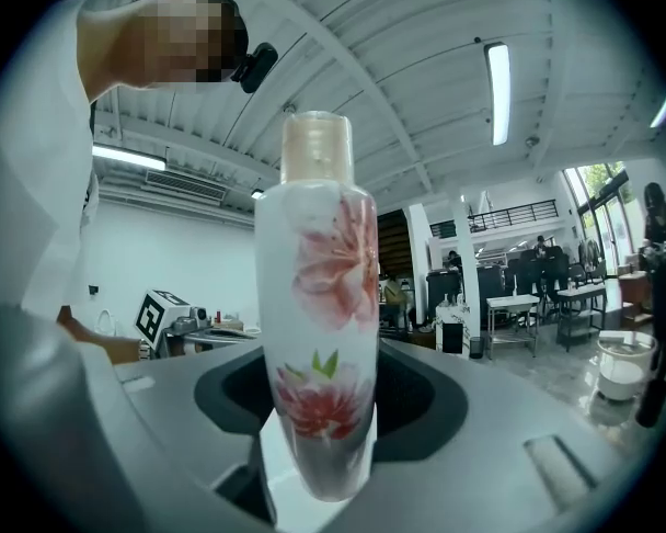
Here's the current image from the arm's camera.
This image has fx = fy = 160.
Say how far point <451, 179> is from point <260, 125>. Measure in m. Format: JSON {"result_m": 3.03}
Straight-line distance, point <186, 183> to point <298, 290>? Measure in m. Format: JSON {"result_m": 3.17}
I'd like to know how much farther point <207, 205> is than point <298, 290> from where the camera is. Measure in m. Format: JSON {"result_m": 2.34}
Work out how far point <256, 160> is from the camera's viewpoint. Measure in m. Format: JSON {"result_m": 1.95}
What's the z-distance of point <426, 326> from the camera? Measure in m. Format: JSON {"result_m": 2.73}
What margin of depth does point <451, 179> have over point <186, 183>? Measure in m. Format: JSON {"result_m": 0.41}
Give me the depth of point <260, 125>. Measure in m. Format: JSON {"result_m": 1.40}
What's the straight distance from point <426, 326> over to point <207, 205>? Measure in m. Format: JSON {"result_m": 4.52}
